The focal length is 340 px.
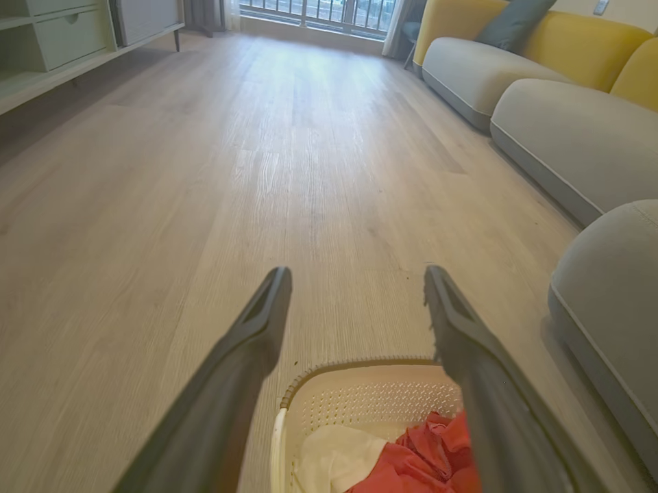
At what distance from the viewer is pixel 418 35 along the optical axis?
8.971ft

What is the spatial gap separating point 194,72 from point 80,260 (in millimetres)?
1598

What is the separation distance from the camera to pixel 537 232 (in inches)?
41.19

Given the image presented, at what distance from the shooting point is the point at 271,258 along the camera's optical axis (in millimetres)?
832

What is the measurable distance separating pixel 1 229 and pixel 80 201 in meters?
0.170

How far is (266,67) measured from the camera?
2277 mm

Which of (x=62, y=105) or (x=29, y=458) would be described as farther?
(x=62, y=105)

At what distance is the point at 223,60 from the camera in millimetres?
2254

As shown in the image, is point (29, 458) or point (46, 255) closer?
point (29, 458)

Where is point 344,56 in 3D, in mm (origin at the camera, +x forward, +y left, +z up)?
(2964, -134, 1727)

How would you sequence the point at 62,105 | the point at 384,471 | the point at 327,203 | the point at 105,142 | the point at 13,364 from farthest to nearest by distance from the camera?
the point at 62,105, the point at 105,142, the point at 327,203, the point at 13,364, the point at 384,471

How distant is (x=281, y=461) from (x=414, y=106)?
2.100 m

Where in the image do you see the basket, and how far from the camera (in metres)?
(355, 397), 0.486 metres

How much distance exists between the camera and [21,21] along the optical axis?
95.0cm

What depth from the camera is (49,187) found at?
967 millimetres

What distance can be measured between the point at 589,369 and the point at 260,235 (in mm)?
785

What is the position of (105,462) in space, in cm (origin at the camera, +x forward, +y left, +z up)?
(48.6, 30.5, -29.6)

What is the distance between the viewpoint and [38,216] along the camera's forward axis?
0.871 meters
